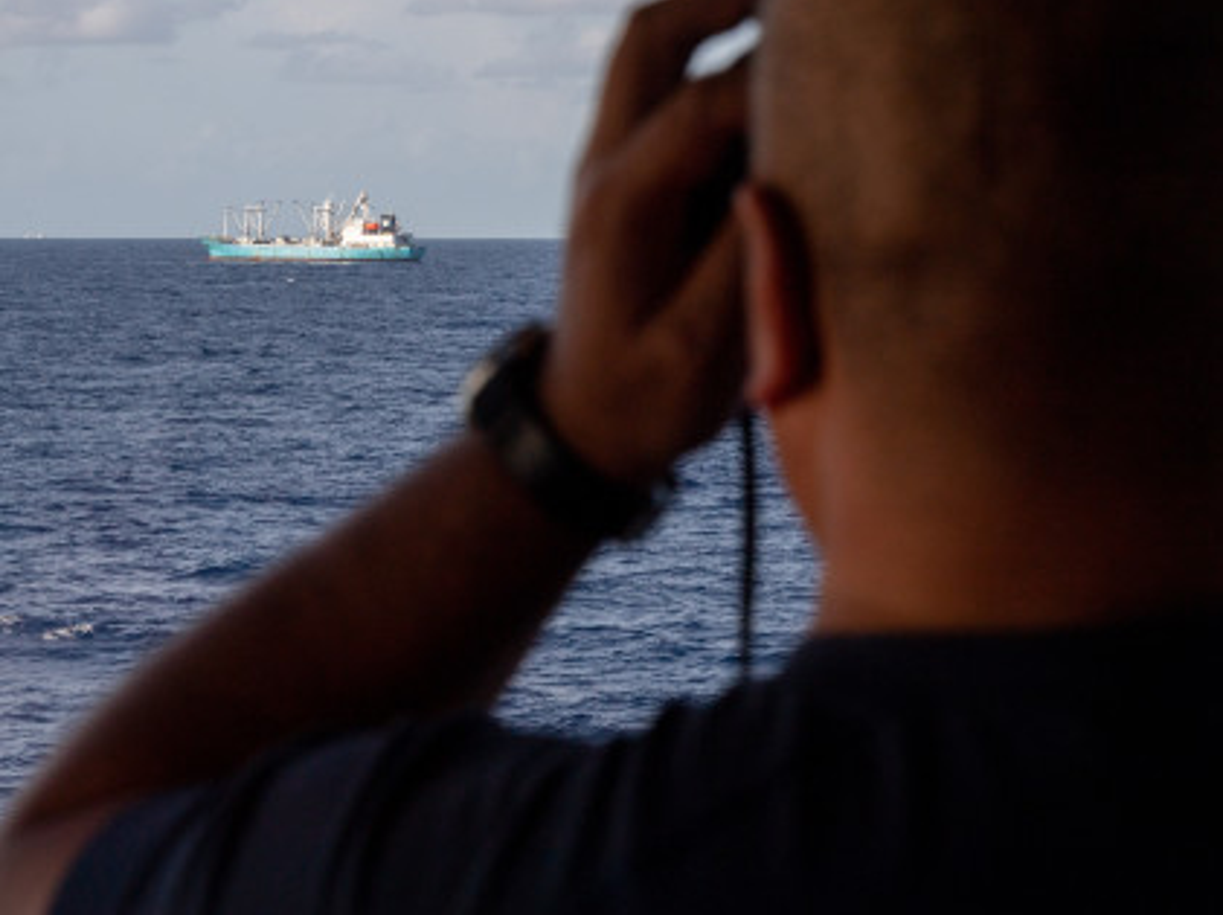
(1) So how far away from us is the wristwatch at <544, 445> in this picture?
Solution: Somewhere near 89.4cm.
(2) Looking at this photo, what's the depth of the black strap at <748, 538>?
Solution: Its depth is about 95.8cm.
